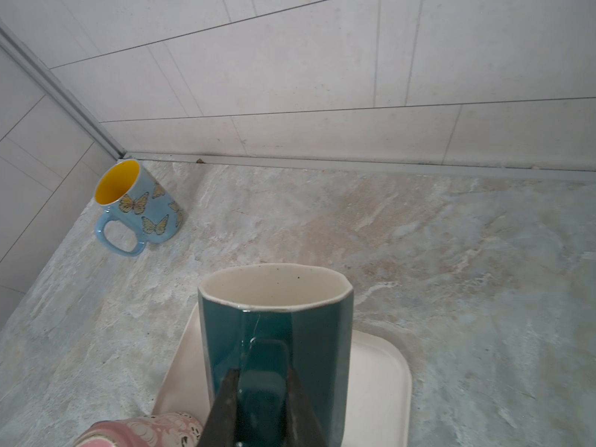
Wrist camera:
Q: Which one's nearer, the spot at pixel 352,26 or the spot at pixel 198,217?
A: the spot at pixel 352,26
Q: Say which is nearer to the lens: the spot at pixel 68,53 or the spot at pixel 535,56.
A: the spot at pixel 535,56
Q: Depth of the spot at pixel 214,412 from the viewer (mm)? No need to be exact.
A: 62 mm
